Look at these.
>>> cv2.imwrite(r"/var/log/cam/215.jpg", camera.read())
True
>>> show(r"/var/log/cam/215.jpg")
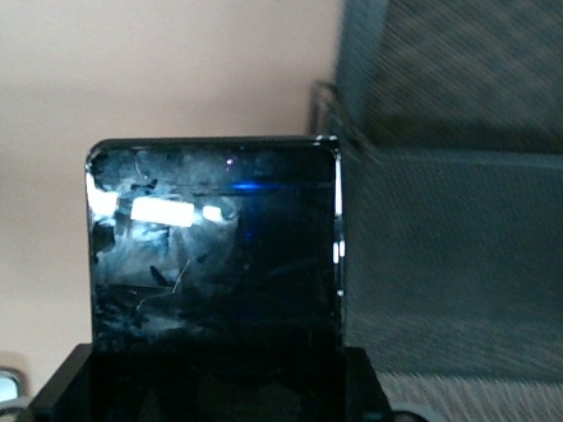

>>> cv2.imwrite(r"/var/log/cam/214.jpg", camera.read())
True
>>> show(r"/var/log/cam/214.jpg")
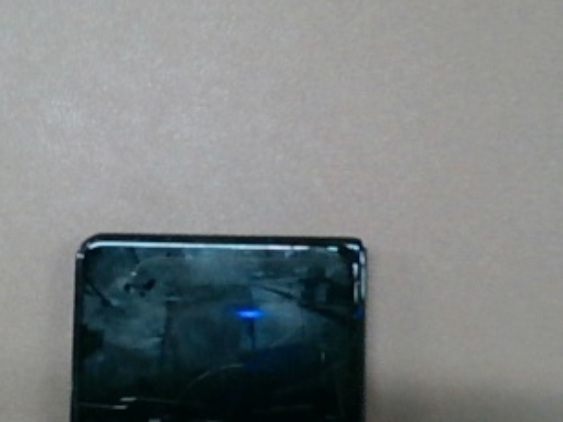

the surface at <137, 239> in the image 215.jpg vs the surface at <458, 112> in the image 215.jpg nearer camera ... the surface at <137, 239> in the image 215.jpg
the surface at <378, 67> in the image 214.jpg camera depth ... 0.188 metres
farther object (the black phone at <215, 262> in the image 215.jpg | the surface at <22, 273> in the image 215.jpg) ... the surface at <22, 273> in the image 215.jpg
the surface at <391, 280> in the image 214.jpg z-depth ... 0.184 metres
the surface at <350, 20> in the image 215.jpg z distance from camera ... 0.253 metres
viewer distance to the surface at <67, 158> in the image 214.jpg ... 0.184 metres
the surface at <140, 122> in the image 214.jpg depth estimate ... 0.185 metres
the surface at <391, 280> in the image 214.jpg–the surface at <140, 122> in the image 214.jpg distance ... 0.077 metres
